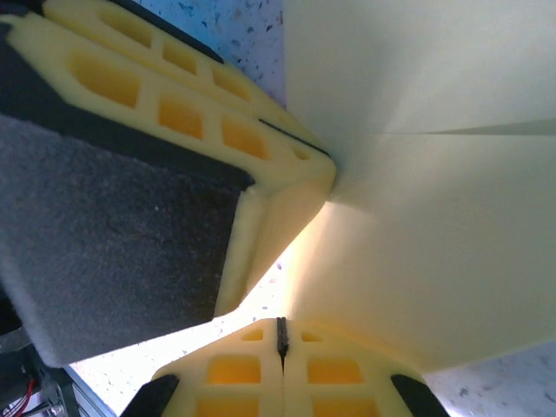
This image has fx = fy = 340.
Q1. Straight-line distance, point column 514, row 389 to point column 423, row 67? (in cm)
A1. About 7.1 centimeters apart.

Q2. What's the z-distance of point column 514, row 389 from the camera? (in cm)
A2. 7.3 centimeters.

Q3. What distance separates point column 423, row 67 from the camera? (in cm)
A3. Estimated at 6.7 centimeters.

